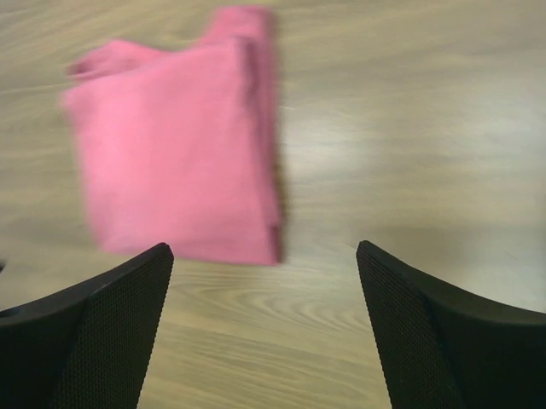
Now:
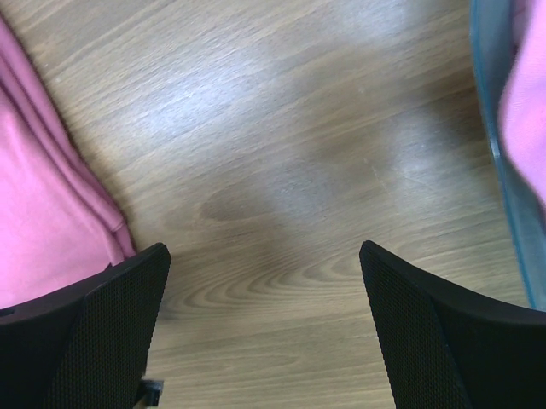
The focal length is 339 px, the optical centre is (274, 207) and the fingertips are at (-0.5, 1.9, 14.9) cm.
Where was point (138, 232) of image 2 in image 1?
[289, 235]
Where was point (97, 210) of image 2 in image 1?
[266, 205]
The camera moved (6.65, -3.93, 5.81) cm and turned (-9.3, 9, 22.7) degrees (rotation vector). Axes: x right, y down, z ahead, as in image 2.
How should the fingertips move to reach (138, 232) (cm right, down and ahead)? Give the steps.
In image 1: (289, 235)
Lens distortion: small
Corrected for the turn = (289, 235) rotated by (9.3, -9, -22.7) degrees = (236, 184)
Parallax in x = 236 - 138 = 98 px
Pixels from centre = 236 - 274 = -38 px
Depth = (focal length · move right - pixels from centre · move ahead) / parallax = (339 · 6.65 - (-38) · 5.81) / 98 = (2254.35 - (-220.78)) / 98 = 2475.13 / 98 = 25.3 cm
Right of the camera = (x - centre x) · depth / focal length = (138 - 274) · 25.3 / 339 = -10.1 cm
Down from the camera = (y - centre y) · depth / focal length = (232 - 207) · 25.3 / 339 = 1.9 cm
From the fingertips = (right, down, depth) - fingertips = (-10.1, 1.9, 25.3) - (-0.5, 1.9, 14.9) = (-9.6, 0.0, 10.4) cm
Between the fingers? no
